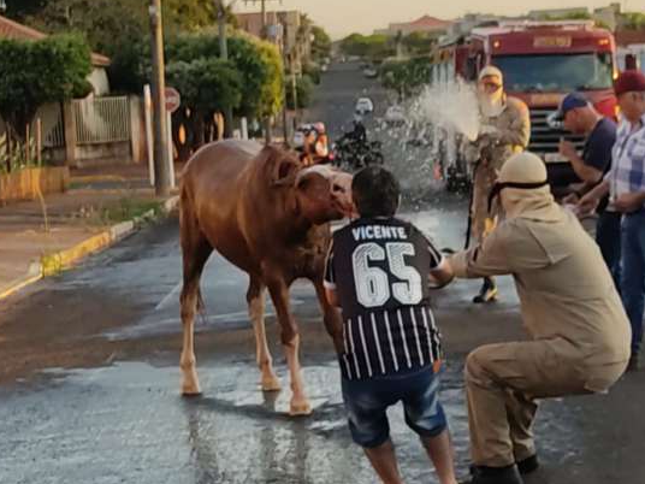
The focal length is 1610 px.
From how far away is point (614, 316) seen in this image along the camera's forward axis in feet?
23.7

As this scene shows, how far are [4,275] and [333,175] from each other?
37.7 ft

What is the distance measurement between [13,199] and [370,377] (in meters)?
28.1

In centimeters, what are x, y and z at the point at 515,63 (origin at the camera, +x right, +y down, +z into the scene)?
(357, -331, 2976)

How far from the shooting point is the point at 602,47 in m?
29.9

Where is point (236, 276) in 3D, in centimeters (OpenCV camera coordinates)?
(-96, 39, 1818)

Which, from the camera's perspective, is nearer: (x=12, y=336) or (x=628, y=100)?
(x=628, y=100)

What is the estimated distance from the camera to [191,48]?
6503 centimetres

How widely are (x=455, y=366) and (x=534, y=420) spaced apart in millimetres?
2144

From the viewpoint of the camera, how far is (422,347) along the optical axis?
22.2 ft

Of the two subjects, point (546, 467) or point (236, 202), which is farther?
point (236, 202)

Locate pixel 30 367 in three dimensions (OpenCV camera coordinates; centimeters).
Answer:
(-224, 96, 1248)

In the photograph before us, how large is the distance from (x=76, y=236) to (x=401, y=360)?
19048 mm

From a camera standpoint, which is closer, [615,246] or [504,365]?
[504,365]

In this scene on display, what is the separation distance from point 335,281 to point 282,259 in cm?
266

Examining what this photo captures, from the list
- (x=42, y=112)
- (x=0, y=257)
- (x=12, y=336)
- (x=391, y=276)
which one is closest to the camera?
(x=391, y=276)

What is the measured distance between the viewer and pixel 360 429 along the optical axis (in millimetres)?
6880

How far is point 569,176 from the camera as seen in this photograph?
2787 cm

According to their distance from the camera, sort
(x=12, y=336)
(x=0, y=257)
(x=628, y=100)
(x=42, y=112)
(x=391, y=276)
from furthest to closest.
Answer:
(x=42, y=112) > (x=0, y=257) > (x=12, y=336) > (x=628, y=100) > (x=391, y=276)

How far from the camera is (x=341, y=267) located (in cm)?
685

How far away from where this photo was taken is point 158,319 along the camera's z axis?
49.0 feet

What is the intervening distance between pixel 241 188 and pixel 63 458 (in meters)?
2.15

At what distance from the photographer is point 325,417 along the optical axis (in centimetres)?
946
